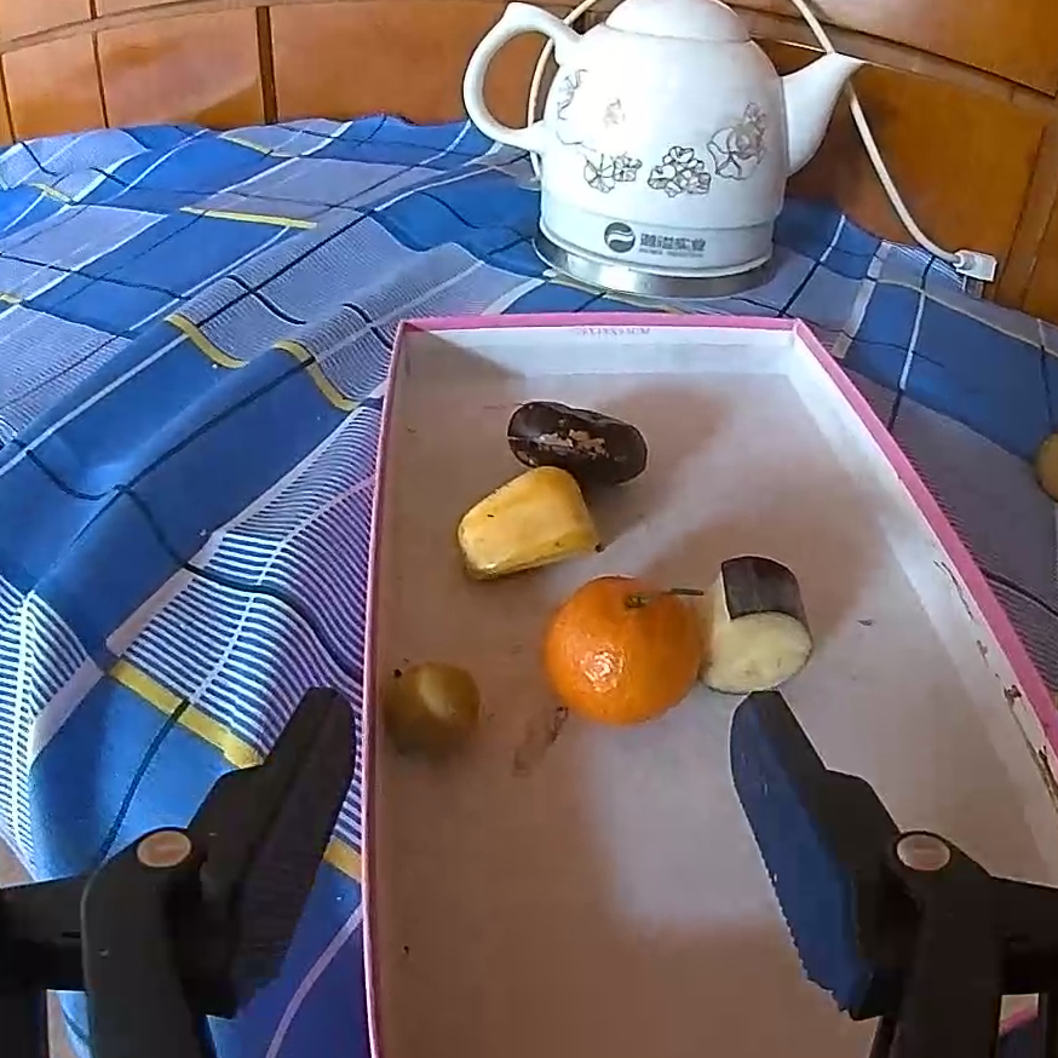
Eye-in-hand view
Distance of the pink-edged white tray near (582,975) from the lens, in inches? 5.9 inches from the camera.
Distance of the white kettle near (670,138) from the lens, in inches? 13.8 inches from the camera.
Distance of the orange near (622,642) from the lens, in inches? 7.3 inches from the camera.
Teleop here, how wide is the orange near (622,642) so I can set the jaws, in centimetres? Best guess: 4.2 centimetres.
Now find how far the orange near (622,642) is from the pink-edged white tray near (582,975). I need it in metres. I'd say 0.085 metres.
